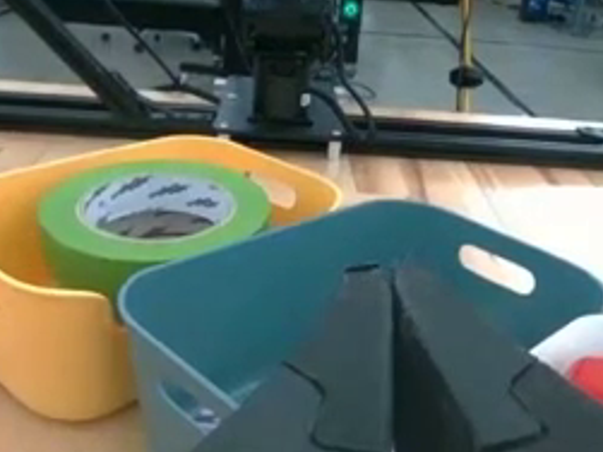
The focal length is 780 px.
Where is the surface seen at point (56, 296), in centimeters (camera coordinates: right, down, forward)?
(-10.0, 2.8, 32.1)

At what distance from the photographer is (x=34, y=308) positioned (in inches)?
12.90

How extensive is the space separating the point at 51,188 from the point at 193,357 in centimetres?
14.9

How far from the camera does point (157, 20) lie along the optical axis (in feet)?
3.99

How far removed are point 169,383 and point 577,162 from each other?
591 mm

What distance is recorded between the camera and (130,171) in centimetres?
45.2

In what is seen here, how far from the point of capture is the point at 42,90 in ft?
2.67

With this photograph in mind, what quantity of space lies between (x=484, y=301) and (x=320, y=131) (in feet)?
1.19

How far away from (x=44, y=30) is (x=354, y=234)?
0.43 metres

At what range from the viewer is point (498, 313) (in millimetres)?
413

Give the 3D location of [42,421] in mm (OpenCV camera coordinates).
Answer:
(-120, 90, 369)

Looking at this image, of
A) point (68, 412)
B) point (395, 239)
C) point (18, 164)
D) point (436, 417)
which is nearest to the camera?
point (436, 417)

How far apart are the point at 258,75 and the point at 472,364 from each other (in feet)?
2.25

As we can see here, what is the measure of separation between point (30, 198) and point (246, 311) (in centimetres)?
14.9

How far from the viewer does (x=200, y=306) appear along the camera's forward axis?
1.208 ft

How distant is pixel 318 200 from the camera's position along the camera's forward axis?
463 millimetres

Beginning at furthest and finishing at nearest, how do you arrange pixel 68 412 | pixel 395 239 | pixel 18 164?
1. pixel 18 164
2. pixel 395 239
3. pixel 68 412

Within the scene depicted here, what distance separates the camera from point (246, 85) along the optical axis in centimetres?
83.4

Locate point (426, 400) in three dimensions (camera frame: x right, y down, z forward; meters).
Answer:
(0.012, 0.017, 0.079)

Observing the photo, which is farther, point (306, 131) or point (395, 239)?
point (306, 131)

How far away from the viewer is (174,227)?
0.45m

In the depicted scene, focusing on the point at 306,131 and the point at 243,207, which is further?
the point at 306,131

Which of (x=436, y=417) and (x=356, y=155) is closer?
(x=436, y=417)
